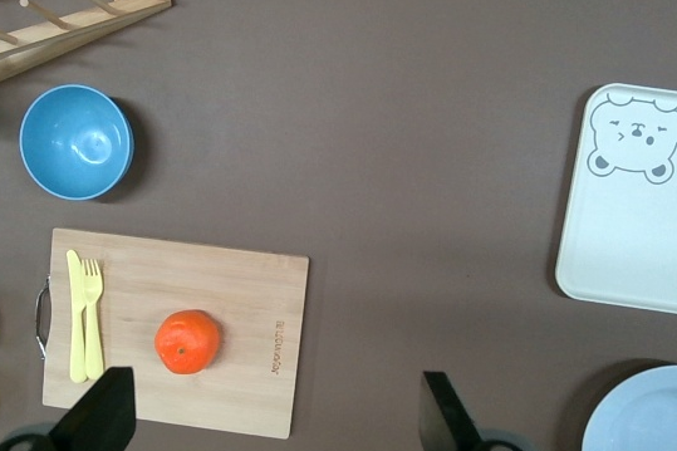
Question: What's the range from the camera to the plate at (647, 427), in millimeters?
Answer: 608mm

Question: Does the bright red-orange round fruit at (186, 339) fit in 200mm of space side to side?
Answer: Yes

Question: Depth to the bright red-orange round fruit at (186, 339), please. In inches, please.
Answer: 22in

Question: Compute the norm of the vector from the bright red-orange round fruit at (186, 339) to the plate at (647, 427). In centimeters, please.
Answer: 58cm

